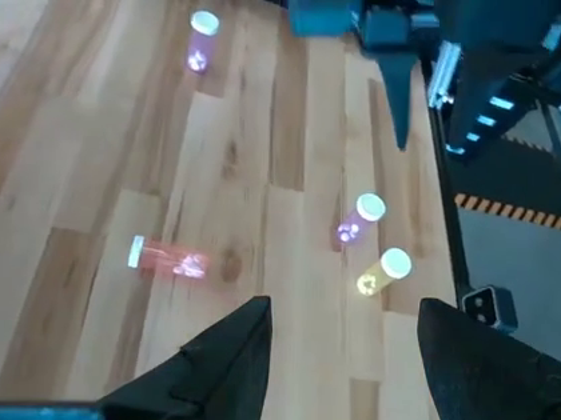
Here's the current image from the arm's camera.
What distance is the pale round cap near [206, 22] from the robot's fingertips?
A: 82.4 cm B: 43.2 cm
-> B
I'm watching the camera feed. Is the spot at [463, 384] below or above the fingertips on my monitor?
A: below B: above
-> A
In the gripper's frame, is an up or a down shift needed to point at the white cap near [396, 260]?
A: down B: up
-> A
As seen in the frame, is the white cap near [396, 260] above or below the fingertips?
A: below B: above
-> B
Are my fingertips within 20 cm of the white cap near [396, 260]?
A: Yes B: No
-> B
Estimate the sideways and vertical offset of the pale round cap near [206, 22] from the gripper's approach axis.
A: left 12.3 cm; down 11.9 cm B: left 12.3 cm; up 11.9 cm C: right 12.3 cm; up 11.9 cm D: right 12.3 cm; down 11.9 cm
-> B
